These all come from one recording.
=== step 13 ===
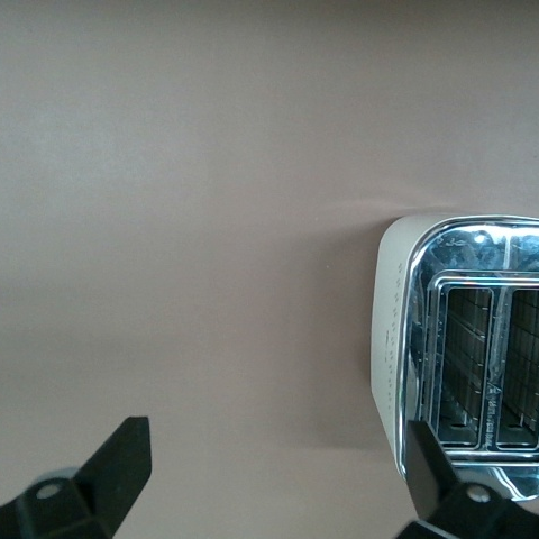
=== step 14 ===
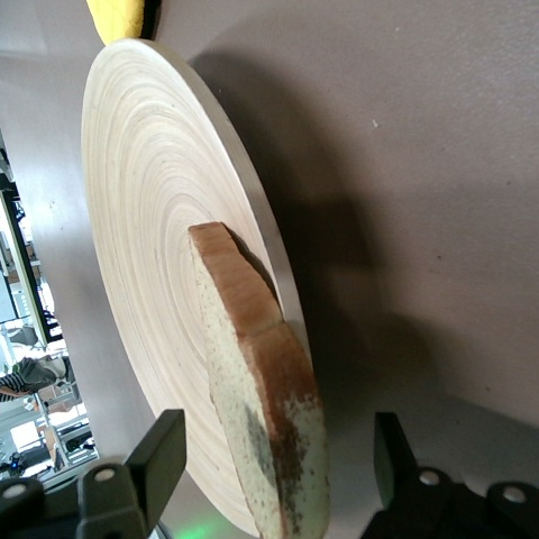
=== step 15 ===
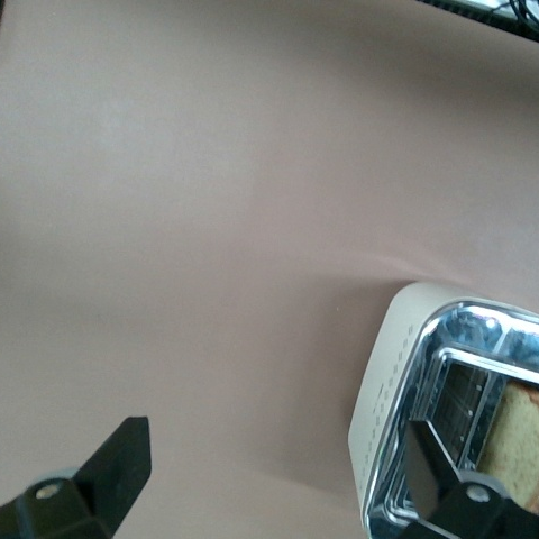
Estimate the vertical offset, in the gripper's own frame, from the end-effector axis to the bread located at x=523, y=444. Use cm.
down 10.5
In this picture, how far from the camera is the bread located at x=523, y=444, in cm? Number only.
35.6
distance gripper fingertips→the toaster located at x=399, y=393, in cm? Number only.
23.7
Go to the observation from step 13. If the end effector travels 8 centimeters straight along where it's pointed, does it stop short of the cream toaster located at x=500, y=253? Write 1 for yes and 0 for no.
1
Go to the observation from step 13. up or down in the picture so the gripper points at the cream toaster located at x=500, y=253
up
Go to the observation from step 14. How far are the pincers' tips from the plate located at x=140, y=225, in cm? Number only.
22.9
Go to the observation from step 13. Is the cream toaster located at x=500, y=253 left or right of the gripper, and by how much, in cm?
right 16.1
